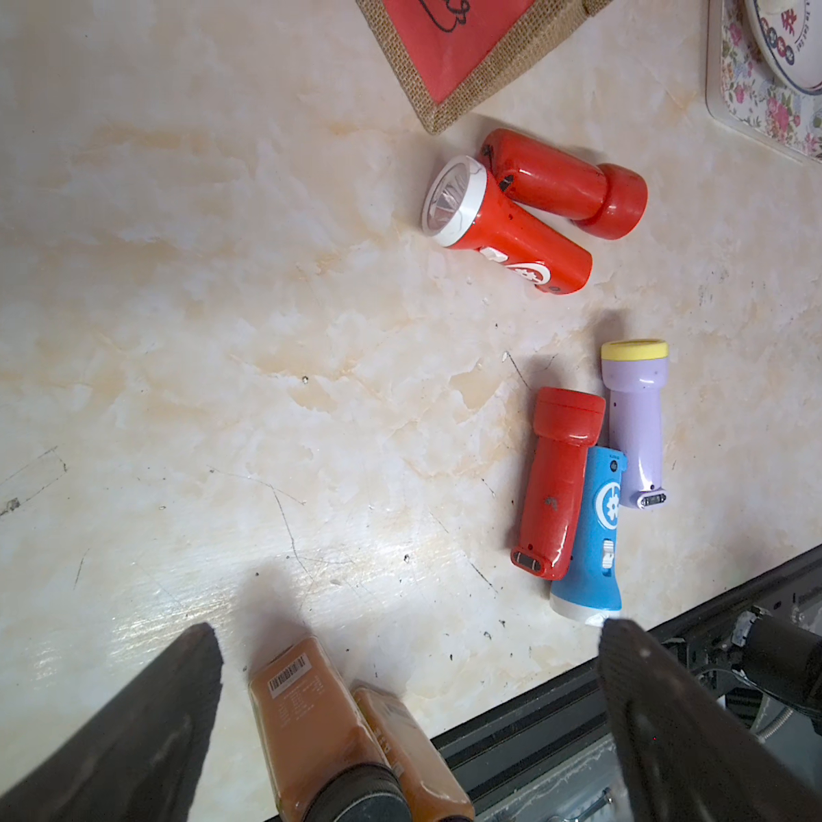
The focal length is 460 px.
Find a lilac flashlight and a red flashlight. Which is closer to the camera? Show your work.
Lilac flashlight: pixel (635, 361), depth ≈ 33.4 cm
Red flashlight: pixel (571, 412), depth ≈ 30.3 cm
Compare the depths: 30.3 < 33.4
Closer: red flashlight
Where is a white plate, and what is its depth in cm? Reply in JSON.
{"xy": [799, 35], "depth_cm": 47.6}
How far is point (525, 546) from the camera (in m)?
0.315
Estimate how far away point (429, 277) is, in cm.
29.5
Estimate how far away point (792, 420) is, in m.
0.516
